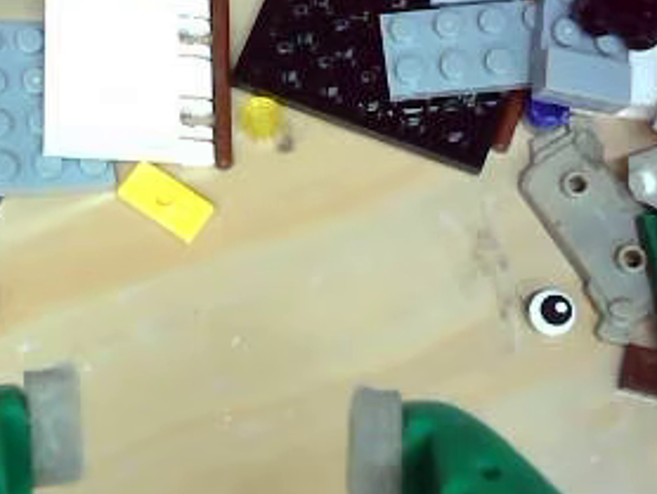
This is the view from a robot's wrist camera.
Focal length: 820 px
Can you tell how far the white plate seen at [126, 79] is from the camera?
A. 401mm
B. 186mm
B. 186mm
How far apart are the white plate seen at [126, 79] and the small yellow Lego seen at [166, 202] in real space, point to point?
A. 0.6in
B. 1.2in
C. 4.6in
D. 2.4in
B. 1.2in
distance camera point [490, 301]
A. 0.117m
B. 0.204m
B. 0.204m
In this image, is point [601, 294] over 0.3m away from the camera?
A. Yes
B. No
B. No
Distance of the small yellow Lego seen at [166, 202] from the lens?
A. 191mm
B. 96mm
A. 191mm
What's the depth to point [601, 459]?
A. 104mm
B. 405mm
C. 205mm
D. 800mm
C. 205mm
